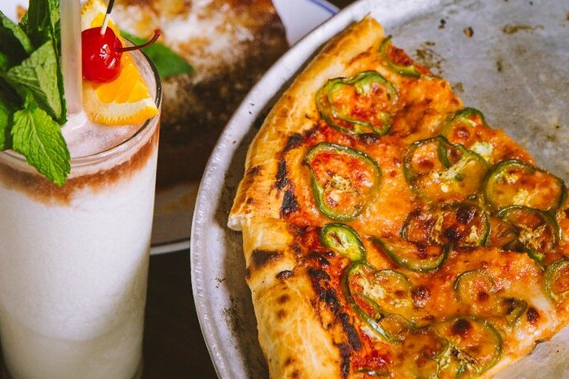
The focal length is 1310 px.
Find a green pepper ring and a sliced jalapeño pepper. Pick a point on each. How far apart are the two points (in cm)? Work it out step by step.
Green pepper ring: pixel (351, 82), depth ~ 61.5 cm
Sliced jalapeño pepper: pixel (448, 225), depth ~ 58.3 cm
Gap in the image plane ~ 7.6 cm
Depth gap = 61.5 - 58.3 = 3.2 cm
Straight-line distance = sqrt(gap in the image plane**2 + depth gap**2) = sqrt(7.6**2 + 3.2**2) = 8.2 cm
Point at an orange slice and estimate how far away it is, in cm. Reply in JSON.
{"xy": [120, 98], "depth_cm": 48.2}
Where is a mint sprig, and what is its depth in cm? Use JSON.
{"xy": [2, 72], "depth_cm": 44.6}
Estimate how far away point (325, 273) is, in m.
0.546
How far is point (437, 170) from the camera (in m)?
0.600
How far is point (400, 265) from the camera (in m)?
0.569
